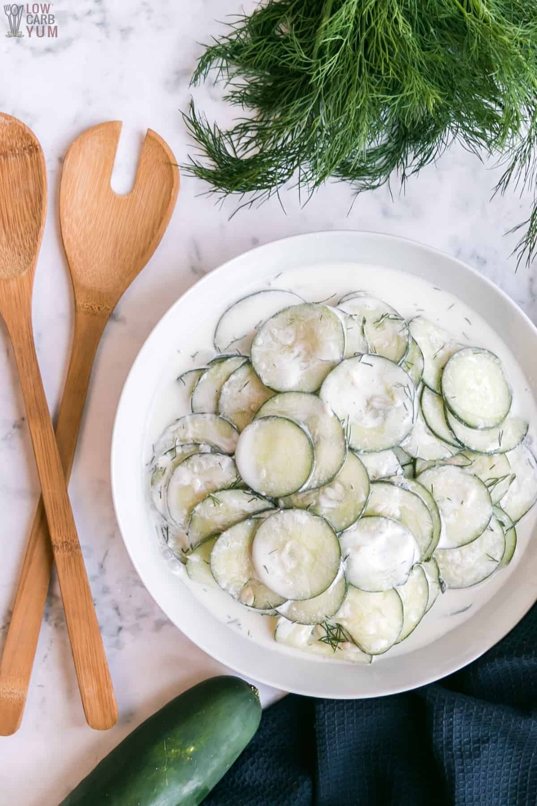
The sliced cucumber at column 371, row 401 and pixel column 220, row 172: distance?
14.7 centimetres

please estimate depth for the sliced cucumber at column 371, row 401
49.9 centimetres

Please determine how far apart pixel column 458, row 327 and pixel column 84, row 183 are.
21.1 centimetres

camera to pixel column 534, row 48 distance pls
49.0 centimetres

